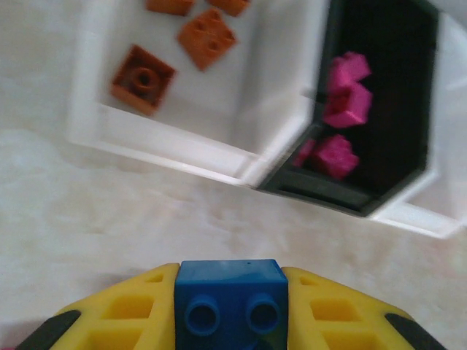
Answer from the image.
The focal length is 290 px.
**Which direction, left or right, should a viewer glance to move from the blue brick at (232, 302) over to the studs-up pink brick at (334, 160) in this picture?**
right

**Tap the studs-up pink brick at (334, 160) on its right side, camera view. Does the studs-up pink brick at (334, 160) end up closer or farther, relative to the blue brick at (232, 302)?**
closer

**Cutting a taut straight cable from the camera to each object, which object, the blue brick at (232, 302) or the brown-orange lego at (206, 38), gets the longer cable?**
the brown-orange lego

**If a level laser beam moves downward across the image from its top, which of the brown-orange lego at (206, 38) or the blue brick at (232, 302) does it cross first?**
the brown-orange lego

